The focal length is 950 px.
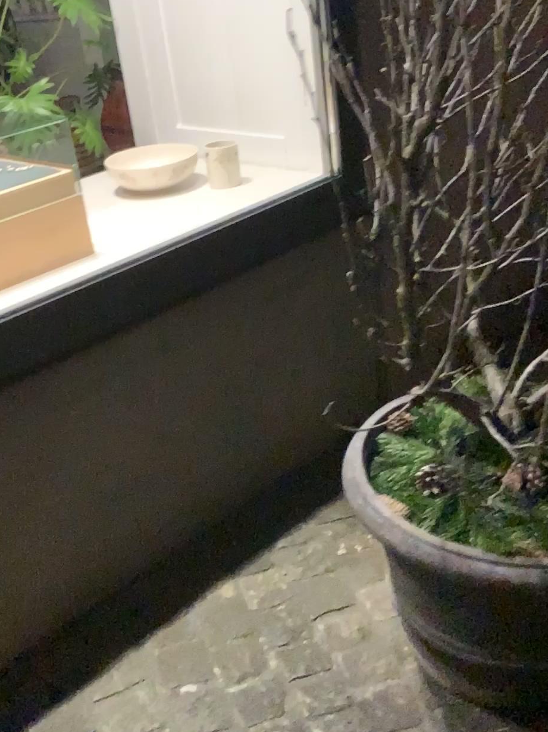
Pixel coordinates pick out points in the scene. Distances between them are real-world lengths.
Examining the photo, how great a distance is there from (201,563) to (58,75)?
1646mm

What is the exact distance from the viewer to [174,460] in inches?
79.6

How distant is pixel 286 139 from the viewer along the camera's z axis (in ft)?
7.88

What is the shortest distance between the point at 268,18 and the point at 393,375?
0.92 metres

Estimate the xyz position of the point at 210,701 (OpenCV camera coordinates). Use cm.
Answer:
(-11, 60, 173)

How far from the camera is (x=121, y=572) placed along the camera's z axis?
6.50ft

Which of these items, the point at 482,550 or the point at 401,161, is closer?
the point at 482,550

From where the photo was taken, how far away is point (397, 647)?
1815 millimetres

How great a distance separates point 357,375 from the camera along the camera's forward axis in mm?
2439

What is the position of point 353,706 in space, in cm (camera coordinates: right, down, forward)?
(14, 60, 170)

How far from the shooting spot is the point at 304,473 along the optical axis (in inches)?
92.5

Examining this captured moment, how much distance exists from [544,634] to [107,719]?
0.77m

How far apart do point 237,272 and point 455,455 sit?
25.8 inches

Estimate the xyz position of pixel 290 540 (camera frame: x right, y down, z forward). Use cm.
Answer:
(4, 38, 211)

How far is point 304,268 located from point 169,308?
0.41 m

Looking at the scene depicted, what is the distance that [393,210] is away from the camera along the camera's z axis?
1.64 metres

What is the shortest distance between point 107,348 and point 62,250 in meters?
0.25

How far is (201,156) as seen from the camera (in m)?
2.42

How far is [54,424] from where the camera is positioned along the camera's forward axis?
1765 mm
